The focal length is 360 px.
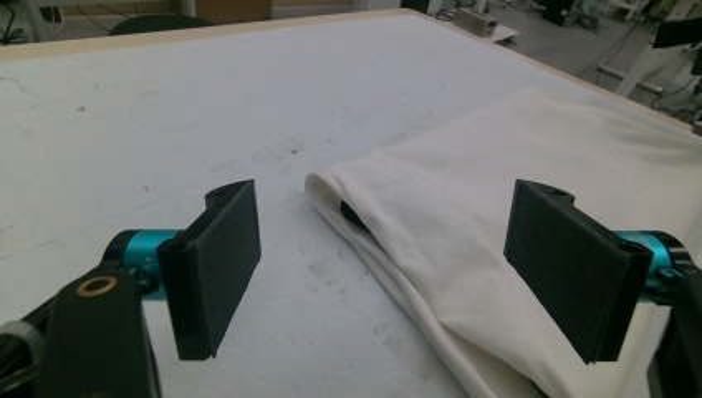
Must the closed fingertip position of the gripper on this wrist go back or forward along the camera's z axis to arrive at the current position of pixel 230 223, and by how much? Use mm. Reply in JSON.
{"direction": "back", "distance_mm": 29}

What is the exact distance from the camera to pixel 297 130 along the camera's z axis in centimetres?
27.4

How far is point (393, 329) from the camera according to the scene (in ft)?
0.540

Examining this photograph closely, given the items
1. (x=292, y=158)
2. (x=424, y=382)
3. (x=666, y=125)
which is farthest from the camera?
(x=666, y=125)

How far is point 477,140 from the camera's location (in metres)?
0.307

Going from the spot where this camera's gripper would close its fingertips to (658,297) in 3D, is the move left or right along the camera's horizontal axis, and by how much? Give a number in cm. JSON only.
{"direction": "right", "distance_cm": 5.1}

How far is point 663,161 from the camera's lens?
33.2 cm

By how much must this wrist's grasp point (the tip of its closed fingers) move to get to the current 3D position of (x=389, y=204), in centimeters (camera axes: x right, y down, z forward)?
(1.3, -0.4, 9.4)

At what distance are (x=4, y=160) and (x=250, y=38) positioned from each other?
0.855 ft

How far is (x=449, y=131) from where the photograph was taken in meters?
0.309

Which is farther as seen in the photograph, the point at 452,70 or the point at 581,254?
the point at 452,70

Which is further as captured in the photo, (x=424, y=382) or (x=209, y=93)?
(x=209, y=93)

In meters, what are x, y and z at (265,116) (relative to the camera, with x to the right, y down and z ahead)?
(-0.067, -0.064, 0.280)

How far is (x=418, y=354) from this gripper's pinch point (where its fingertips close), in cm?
7.8

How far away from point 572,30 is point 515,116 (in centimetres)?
425.7

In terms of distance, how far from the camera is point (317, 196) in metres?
0.207

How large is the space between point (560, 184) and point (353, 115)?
0.174 m

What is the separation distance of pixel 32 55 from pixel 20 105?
8.2cm

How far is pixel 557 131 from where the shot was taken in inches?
13.61

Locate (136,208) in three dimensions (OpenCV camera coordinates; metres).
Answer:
(-0.114, 0.005, 0.190)

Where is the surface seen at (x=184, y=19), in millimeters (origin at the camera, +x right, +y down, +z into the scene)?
(-451, -487, 967)

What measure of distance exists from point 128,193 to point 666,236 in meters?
0.226

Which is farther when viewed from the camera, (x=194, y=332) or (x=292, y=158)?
(x=292, y=158)

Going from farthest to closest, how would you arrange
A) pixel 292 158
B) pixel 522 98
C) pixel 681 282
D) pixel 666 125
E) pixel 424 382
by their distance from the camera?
pixel 666 125, pixel 522 98, pixel 292 158, pixel 424 382, pixel 681 282

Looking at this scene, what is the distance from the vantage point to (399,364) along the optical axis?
0.153 m

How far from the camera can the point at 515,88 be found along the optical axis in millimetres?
426
